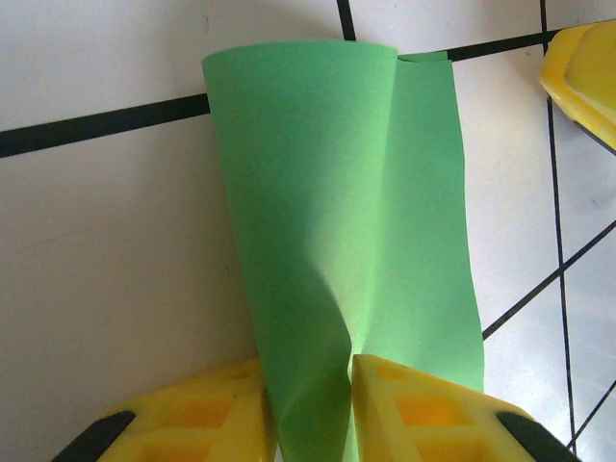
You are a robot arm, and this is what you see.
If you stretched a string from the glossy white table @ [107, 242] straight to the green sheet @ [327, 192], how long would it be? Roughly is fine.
4 centimetres
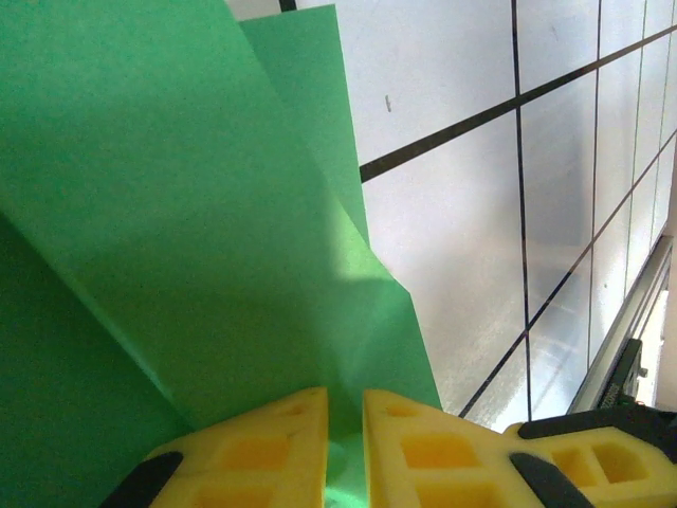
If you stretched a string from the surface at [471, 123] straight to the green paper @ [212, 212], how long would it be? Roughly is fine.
10 centimetres
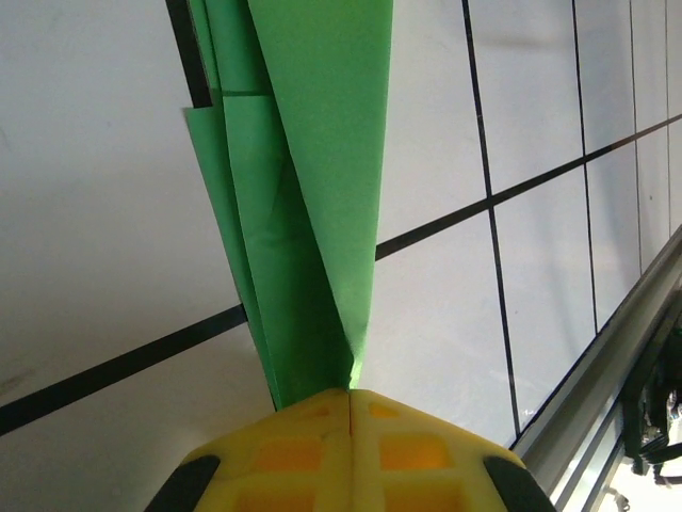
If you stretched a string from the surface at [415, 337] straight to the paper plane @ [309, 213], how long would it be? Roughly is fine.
6 centimetres
